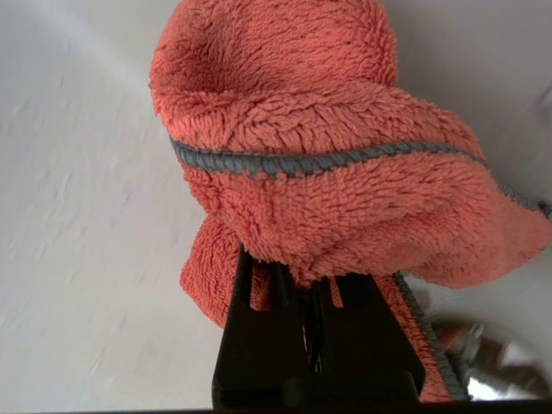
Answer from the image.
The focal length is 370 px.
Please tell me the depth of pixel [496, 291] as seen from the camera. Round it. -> about 20 centimeters
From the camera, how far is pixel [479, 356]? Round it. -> about 20 centimeters
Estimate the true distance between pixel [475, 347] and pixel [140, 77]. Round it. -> about 24 centimeters
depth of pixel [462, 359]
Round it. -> about 19 centimeters
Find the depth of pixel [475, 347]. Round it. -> about 20 centimeters
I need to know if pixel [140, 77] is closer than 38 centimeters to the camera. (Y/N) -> Y
